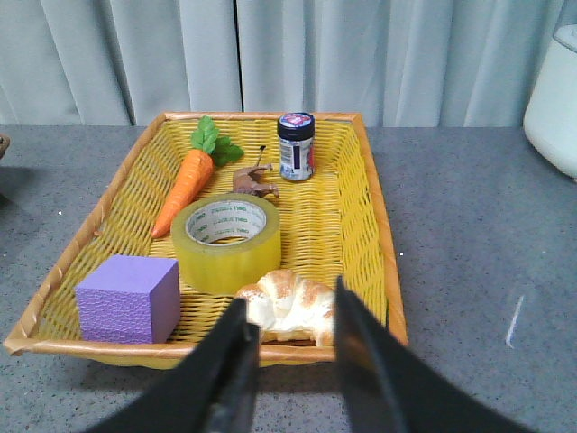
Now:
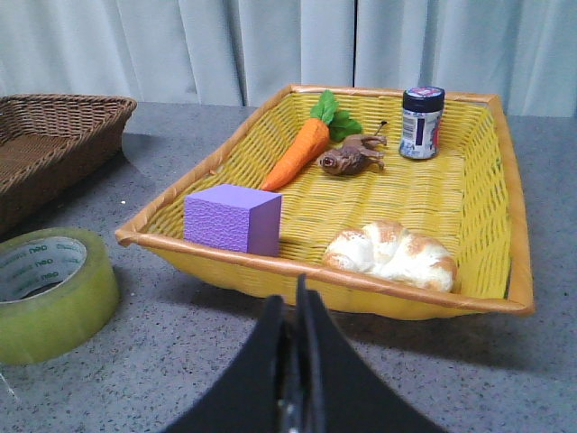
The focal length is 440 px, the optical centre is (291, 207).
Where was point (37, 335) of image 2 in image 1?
out of view
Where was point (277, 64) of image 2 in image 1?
[162, 83]
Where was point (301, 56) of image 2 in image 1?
[186, 76]
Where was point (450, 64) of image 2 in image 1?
[329, 82]
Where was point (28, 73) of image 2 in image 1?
out of view
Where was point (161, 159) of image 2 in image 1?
[44, 196]
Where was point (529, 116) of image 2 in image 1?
[402, 126]
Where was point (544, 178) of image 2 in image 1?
[413, 192]
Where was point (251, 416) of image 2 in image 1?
on the gripper
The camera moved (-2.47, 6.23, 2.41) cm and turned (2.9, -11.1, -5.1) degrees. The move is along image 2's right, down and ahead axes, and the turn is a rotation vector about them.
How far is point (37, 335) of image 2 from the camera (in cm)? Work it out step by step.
Match in image 1: out of view, so can't triangulate
Estimated depth: about 32.5 cm
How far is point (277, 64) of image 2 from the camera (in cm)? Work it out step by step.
Match in image 1: (162, 83)
Lens distortion: small
Corrected for the turn = (162, 83) rotated by (-2.9, 11.1, 5.1) degrees = (261, 104)
Disparity in y = 104 - 64 = 40 px
Pixels from centre = 104 - 207 = -103 px
Depth = (focal length * move down - pixels from centre * move ahead) / disparity = (440 * 6.23 - (-103) * 2.41) / 40 = (2741.2 - (-248.23)) / 40 = 2989.43 / 40 = 74.7 cm
